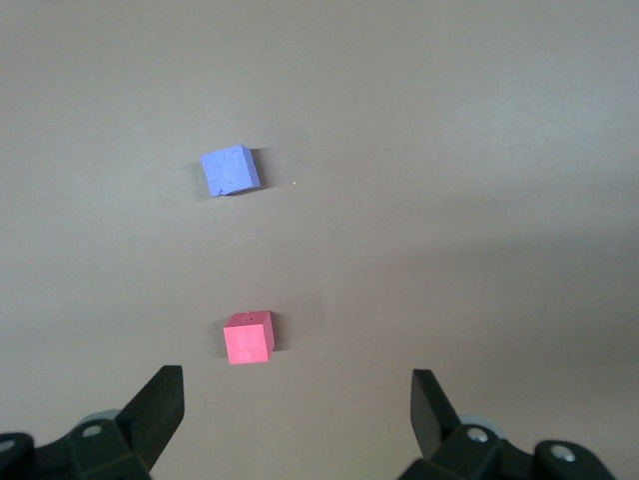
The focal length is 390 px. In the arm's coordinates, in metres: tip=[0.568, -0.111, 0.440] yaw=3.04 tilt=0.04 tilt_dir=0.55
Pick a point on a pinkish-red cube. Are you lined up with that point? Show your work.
Pinkish-red cube: at (248, 338)
Spot straight below the gripper: (325, 252)
Offset right in the picture ≈ -0.116 m
Offset up in the picture ≈ -0.120 m
Picture right, in the arm's axes = (cos(yaw), sin(yaw)) = (cos(3.04), sin(3.04)) = (-0.995, 0.101)
Picture up, in the arm's axes = (-sin(yaw), cos(yaw)) = (-0.101, -0.995)
Move = offset right × picture right + offset up × picture up = -0.116 × (-0.995, 0.101) + (-0.120) × (-0.101, -0.995) = (0.128, 0.108) m
Target = tip + move = (0.568, -0.111) + (0.128, 0.108) = (0.696, -0.003) m
Distance to move = √(0.128² + 0.108²) = 0.167 m
Lined up (within 0.02 m)? 0.167 ≥ 0.02, so no
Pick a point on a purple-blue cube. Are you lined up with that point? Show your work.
Purple-blue cube: at (230, 170)
Spot straight below the gripper: (325, 252)
Offset right in the picture ≈ -0.128 m
Offset up in the picture ≈ 0.125 m
Picture right, in the arm's axes = (cos(yaw), sin(yaw)) = (cos(3.04), sin(3.04)) = (-0.995, 0.101)
Picture up, in the arm's axes = (-sin(yaw), cos(yaw)) = (-0.101, -0.995)
Move = offset right × picture right + offset up × picture up = -0.128 × (-0.995, 0.101) + 0.125 × (-0.101, -0.995) = (0.115, -0.137) m
Target = tip + move = (0.568, -0.111) + (0.115, -0.137) = (0.683, -0.248) m
Distance to move = √(0.115² + (-0.137)²) = 0.179 m
Lined up (within 0.02 m)? 0.179 ≥ 0.02, so no
